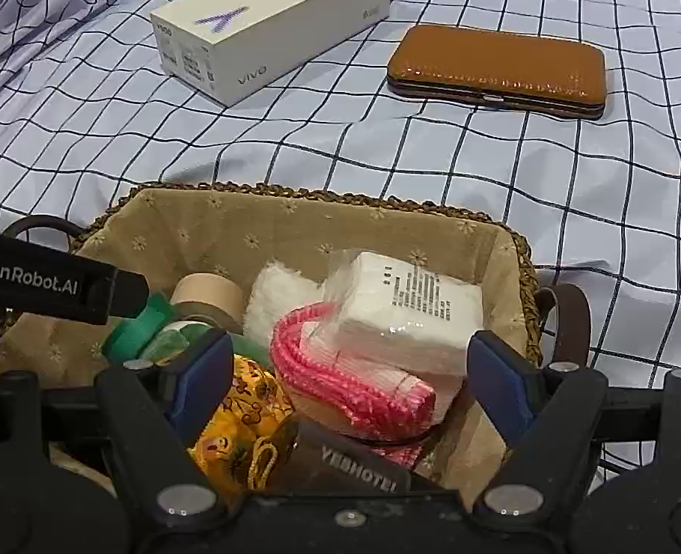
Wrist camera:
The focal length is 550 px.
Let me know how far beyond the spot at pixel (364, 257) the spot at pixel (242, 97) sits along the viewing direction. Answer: 14.0cm
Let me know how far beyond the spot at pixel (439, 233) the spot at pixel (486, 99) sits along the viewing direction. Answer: 6.3cm
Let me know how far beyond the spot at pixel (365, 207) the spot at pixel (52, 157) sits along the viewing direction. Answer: 8.8cm
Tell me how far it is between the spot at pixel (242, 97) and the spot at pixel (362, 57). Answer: 10.0cm
